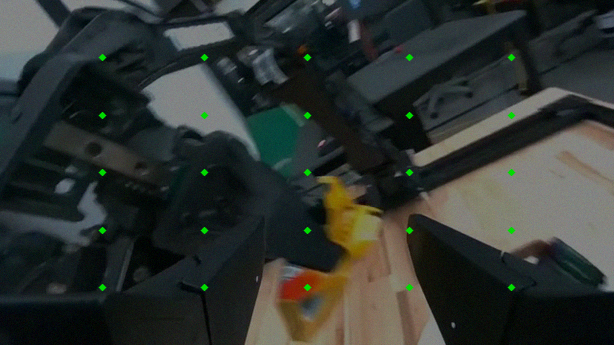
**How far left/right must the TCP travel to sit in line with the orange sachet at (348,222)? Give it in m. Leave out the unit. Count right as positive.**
0.004

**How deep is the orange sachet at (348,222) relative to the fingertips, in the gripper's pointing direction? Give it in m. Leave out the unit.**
0.030

